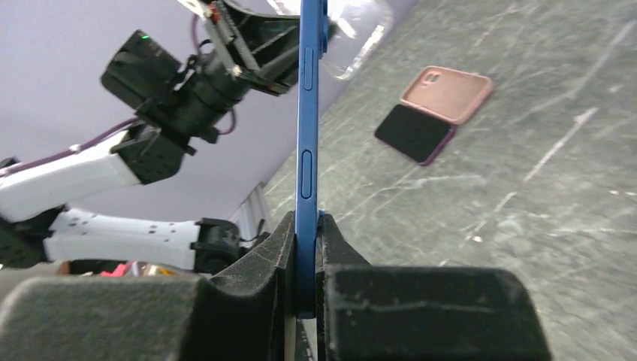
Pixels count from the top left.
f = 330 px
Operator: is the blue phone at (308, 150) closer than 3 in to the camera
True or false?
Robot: false
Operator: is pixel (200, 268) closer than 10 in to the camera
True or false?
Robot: false
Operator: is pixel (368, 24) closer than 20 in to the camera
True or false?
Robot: true
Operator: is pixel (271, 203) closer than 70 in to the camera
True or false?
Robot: true
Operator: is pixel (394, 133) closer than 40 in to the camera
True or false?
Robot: true
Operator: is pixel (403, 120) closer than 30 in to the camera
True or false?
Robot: true
